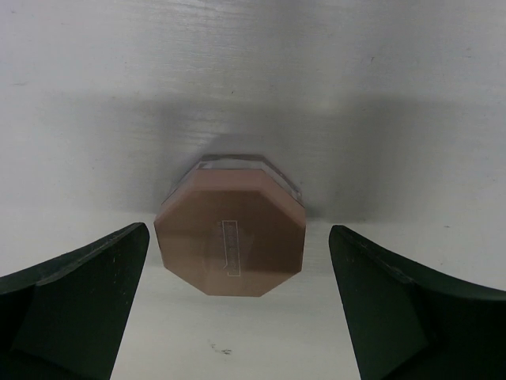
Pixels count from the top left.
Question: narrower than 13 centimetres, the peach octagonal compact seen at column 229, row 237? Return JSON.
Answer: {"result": true}

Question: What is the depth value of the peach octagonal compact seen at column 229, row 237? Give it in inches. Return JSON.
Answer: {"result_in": 5.0}

